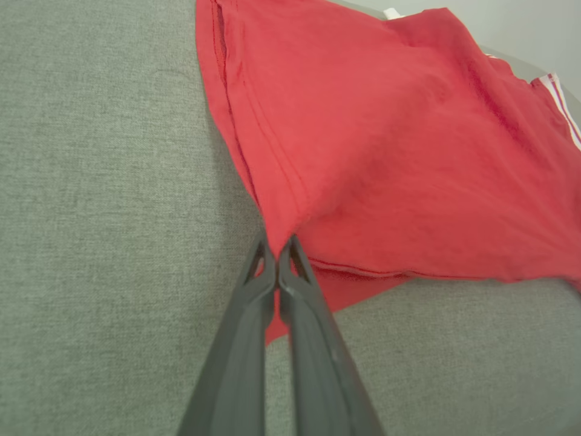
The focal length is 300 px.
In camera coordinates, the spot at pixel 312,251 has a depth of 14.7 centimeters.
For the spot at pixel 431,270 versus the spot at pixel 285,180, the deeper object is the spot at pixel 431,270.
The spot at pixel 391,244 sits 17.2 centimeters from the camera.
